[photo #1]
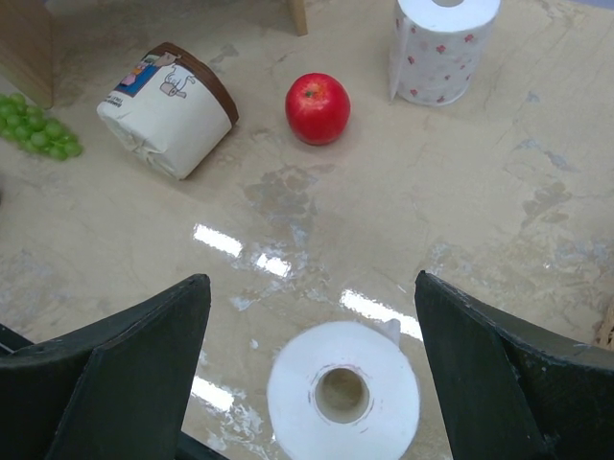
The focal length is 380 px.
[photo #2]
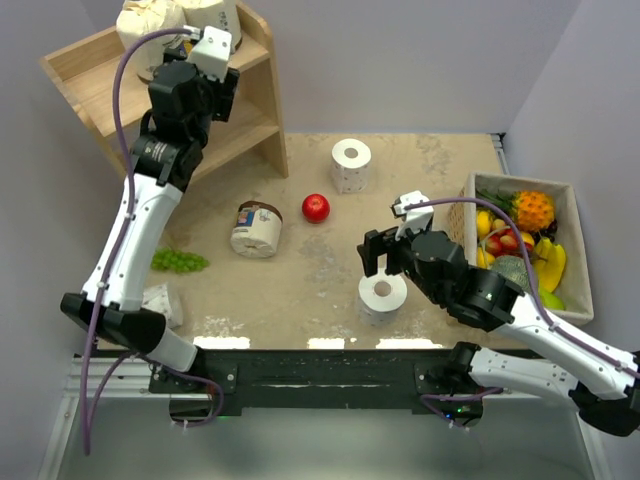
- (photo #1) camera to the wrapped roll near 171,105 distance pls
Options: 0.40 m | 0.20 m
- 0.40 m
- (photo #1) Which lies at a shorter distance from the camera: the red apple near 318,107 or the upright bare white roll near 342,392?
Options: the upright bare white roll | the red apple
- the upright bare white roll
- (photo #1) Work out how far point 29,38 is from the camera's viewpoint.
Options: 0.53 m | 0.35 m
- 0.53 m
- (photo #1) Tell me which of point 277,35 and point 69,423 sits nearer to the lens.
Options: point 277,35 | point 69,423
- point 69,423
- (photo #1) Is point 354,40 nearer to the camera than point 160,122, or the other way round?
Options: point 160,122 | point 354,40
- point 160,122
